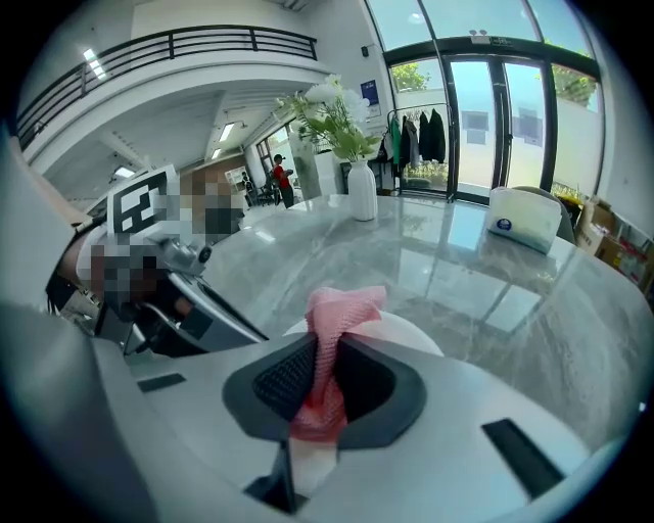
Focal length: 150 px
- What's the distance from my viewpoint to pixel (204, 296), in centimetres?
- Roughly 9.8 cm from the viewpoint.
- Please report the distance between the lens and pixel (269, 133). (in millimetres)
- Maybe 3655 mm.
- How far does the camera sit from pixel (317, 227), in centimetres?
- That's 36.4 cm.
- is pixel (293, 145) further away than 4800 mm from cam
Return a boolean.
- False
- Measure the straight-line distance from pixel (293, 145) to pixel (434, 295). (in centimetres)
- approx 405.3 cm
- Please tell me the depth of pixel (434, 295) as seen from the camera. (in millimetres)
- 150 mm, roughly.
